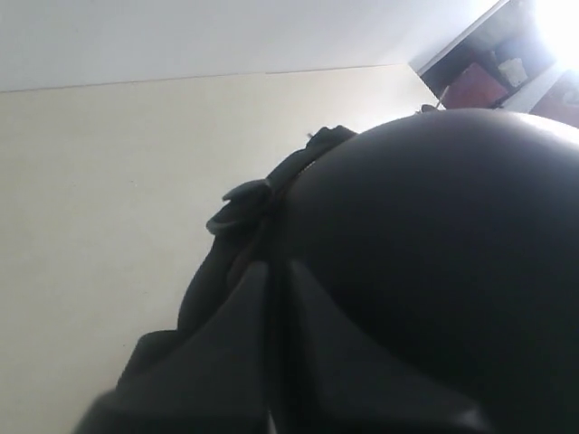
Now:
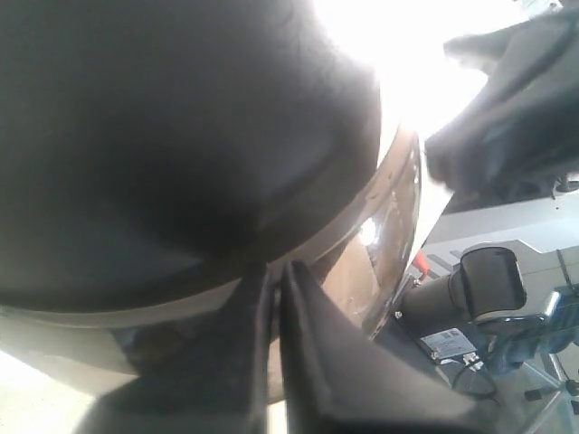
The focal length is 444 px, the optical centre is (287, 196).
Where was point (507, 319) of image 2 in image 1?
out of view
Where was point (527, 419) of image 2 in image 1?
out of view
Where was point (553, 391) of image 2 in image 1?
out of view
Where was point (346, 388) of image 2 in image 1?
on the gripper
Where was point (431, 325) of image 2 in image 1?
out of view
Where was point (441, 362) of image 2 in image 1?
out of view
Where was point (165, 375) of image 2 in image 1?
on the gripper
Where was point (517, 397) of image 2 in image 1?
out of view
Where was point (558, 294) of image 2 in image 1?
out of view
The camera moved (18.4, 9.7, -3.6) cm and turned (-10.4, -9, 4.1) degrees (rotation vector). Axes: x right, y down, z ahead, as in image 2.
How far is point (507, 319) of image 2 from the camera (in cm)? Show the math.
In image 1: out of view, so can't triangulate
Depth by eye ≈ 53.8 cm
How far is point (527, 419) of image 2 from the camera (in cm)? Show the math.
In image 1: out of view, so can't triangulate
Depth by eye ≈ 206.5 cm
